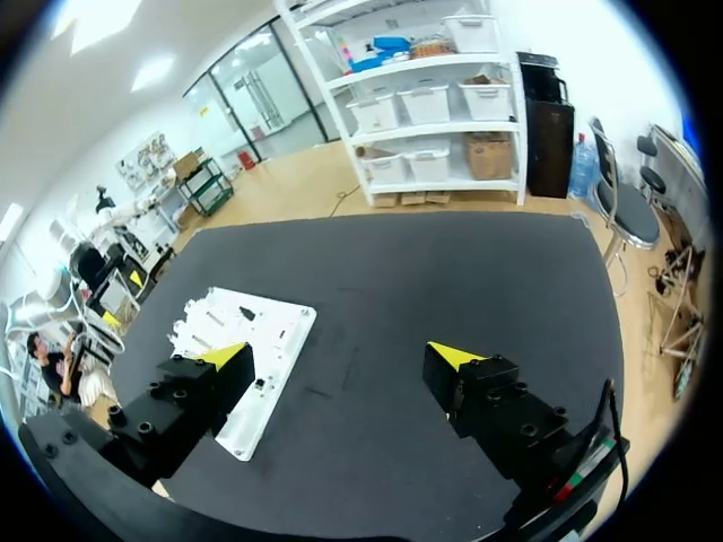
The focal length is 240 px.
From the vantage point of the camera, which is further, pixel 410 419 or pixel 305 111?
pixel 305 111

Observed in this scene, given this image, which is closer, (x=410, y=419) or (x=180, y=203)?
(x=410, y=419)

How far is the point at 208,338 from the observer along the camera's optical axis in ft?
1.275

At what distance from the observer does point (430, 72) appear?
45.13 inches

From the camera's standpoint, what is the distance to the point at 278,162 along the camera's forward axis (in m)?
3.193

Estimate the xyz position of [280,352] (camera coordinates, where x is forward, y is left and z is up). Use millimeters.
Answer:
(303, 92, -121)

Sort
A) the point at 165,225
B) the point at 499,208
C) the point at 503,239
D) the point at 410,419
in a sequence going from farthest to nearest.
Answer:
the point at 165,225 > the point at 499,208 > the point at 503,239 > the point at 410,419

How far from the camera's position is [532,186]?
3.808 ft

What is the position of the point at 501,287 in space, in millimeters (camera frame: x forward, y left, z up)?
(271, -203, -31)

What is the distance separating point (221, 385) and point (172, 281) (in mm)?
769

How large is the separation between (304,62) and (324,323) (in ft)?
10.815

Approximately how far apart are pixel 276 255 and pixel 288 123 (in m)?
3.250

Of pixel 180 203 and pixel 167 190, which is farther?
pixel 180 203

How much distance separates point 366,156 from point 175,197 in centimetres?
333.2

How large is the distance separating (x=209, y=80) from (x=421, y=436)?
4381mm

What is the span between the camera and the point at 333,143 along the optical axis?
2.949 meters

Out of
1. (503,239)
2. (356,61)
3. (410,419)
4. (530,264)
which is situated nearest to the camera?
(410,419)

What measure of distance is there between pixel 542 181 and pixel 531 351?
1.498m

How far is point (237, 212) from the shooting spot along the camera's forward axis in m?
2.495

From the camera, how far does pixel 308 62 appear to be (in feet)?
3.316

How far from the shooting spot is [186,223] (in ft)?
9.791

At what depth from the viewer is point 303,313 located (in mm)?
356

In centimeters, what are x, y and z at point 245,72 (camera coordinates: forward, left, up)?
(236.2, 147.1, 275.0)
